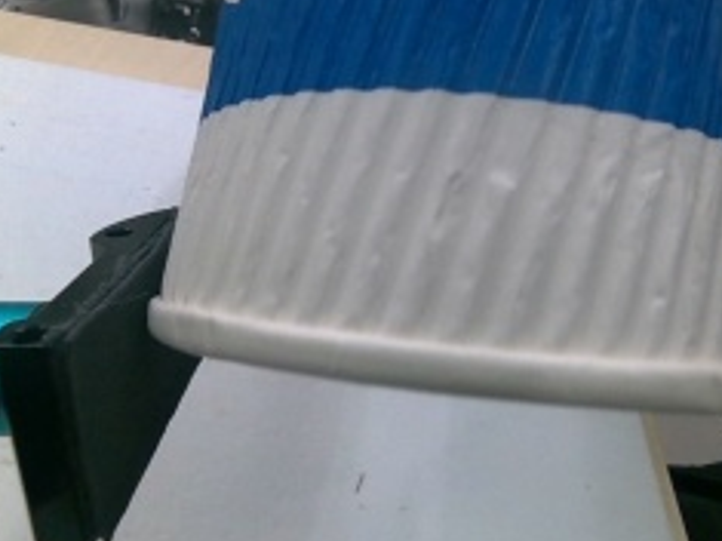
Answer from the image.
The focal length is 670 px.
Prompt: I need to know which is nearer the camera, the point at (339, 434) or the point at (563, 1). Answer in a sentence.
Response: The point at (339, 434) and the point at (563, 1) differ in depth, and the closer of them is the point at (563, 1).

Prompt: what is distance of the point at (686, 477) to the camera
Measure in mm. Answer in a sentence.
Response: The depth of the point at (686, 477) is 399 mm.

Prompt: Which object has the greater depth, the point at (7, 262) or the point at (367, 517)? Answer in a sentence.
Response: Comparing the point at (367, 517) and the point at (7, 262), the more distant object is the point at (7, 262).

Prompt: Which is farther out, the point at (416, 47) or the point at (167, 471)? Answer in a sentence.
Response: Between the point at (416, 47) and the point at (167, 471), the object deeper in the scene is the point at (167, 471).

Prompt: Judging from the image, how far is the point at (339, 434) from the point at (367, 517), in mm? Answer in a sentence.
Response: The distance of the point at (339, 434) from the point at (367, 517) is about 34 mm.

